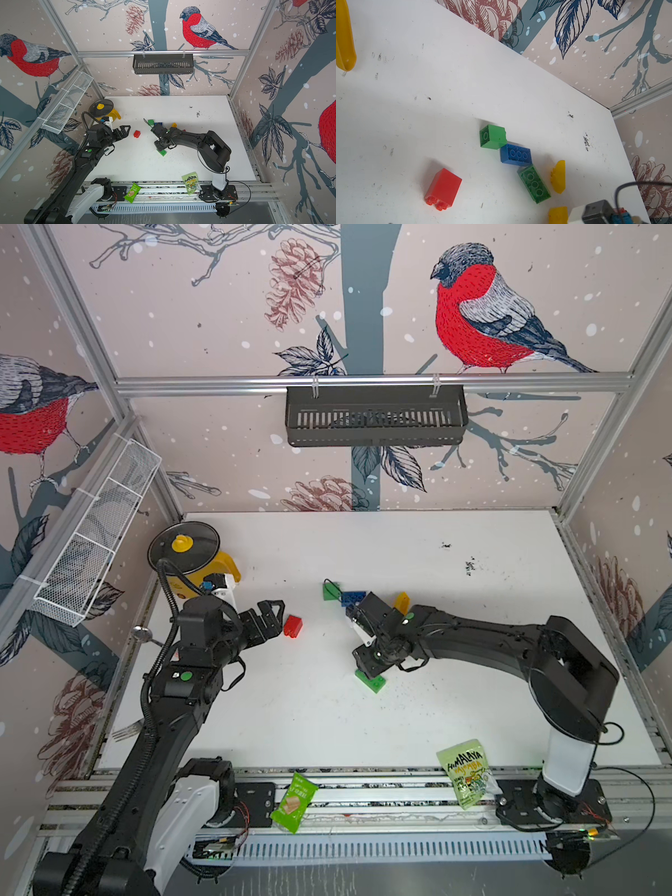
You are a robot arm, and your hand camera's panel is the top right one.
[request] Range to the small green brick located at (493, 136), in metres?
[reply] That's 0.321 metres.
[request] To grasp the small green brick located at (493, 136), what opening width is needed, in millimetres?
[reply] 49 millimetres
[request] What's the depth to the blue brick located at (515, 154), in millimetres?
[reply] About 351 millimetres from the camera.
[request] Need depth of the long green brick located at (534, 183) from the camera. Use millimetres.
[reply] Its depth is about 348 millimetres.
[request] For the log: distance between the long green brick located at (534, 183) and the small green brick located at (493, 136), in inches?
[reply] My estimate is 4.8 inches.
